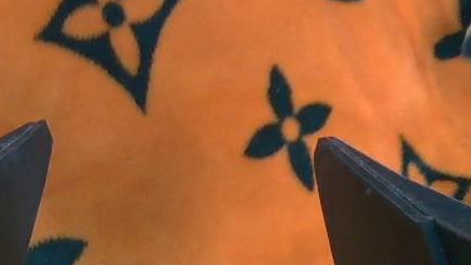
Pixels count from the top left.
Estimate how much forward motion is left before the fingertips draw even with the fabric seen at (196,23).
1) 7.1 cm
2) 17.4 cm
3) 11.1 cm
1) 7.1 cm
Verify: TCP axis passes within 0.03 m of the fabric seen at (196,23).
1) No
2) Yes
2) Yes
